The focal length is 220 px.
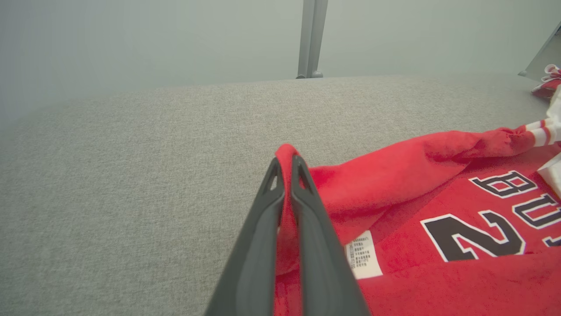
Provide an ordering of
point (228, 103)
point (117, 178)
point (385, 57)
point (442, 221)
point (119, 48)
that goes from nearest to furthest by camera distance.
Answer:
point (442, 221)
point (117, 178)
point (228, 103)
point (119, 48)
point (385, 57)

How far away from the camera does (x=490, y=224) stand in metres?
0.171

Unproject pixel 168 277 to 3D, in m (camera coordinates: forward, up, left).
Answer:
(0.139, -0.085, 0.075)

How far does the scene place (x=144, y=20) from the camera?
0.502 metres

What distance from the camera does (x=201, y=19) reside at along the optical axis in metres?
0.527

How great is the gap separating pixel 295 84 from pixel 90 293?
13.17 inches

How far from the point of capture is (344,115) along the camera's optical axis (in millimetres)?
278

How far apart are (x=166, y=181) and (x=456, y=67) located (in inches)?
40.80

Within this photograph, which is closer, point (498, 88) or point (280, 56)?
point (498, 88)

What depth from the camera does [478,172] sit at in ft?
0.698

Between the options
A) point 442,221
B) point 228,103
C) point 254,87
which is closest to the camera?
point 442,221

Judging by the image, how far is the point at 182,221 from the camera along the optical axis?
167 millimetres

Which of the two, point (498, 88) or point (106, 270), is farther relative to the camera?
point (498, 88)

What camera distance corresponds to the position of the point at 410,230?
0.168 metres

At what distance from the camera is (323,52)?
2.193ft

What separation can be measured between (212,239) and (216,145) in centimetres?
10.2

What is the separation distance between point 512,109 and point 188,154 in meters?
0.472

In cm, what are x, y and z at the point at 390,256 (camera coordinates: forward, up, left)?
(15.2, -7.8, -8.0)

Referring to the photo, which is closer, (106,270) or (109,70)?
(106,270)

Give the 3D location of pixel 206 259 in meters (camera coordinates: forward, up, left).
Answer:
(0.148, -0.077, 0.052)

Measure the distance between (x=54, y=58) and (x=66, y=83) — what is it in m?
0.068

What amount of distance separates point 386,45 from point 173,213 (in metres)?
0.784

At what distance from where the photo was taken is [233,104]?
29.6 cm
